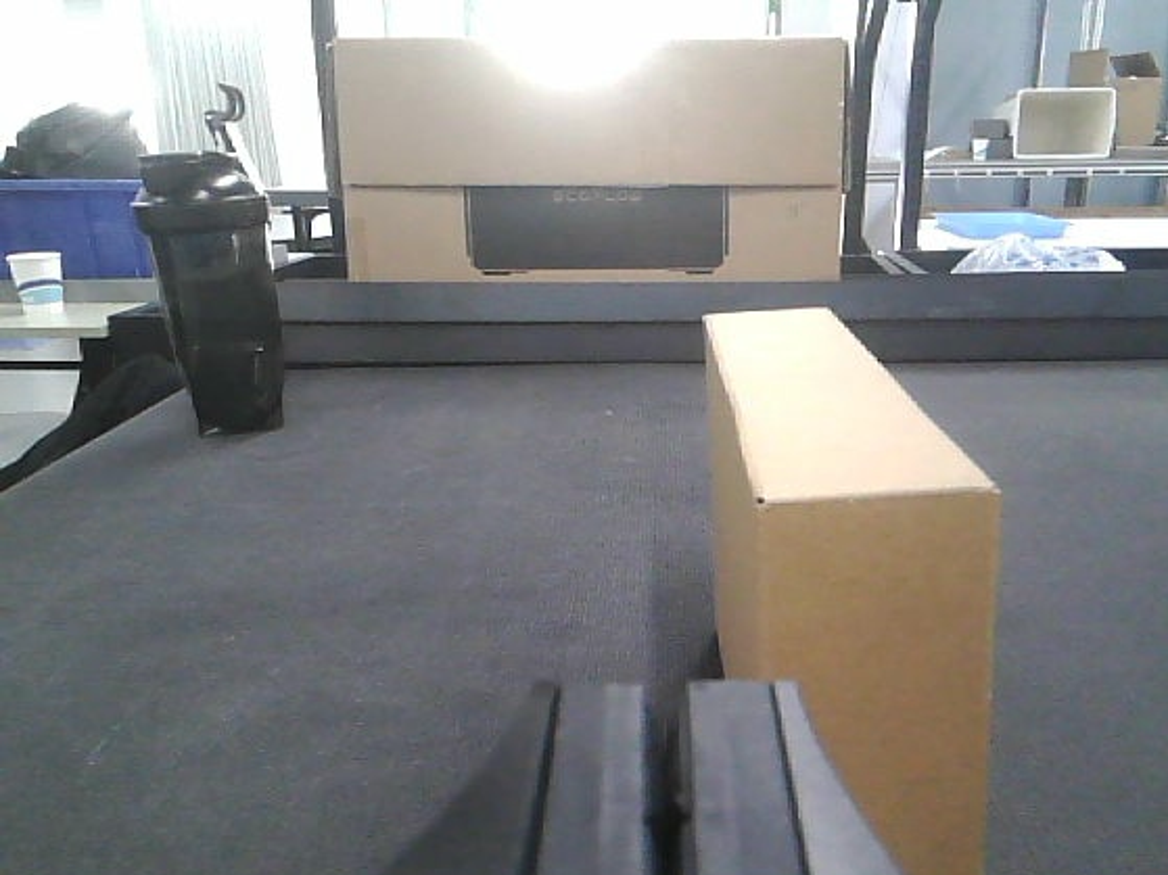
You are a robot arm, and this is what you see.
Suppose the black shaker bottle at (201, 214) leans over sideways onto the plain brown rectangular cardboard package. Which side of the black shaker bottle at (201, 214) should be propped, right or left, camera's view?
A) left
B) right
B)
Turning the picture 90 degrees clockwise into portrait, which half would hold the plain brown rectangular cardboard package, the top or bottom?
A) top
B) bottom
B)
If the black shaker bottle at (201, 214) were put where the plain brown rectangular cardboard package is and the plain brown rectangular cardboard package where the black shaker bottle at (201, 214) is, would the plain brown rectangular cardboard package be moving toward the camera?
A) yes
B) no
B)
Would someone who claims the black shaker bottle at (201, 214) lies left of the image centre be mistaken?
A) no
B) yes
A)
